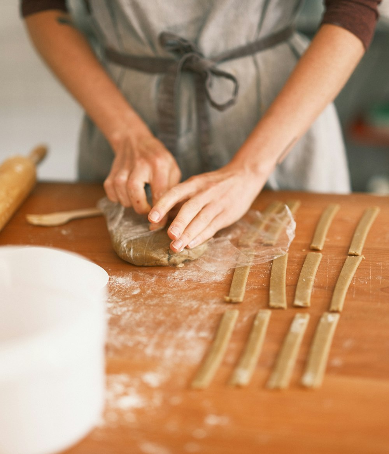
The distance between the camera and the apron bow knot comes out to 1259 mm.
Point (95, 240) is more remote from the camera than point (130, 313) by 202 mm.
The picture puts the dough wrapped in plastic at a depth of 1091 mm.
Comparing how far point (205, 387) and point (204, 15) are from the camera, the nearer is point (205, 387).
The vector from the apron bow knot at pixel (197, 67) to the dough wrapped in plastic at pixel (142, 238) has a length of 346 mm.
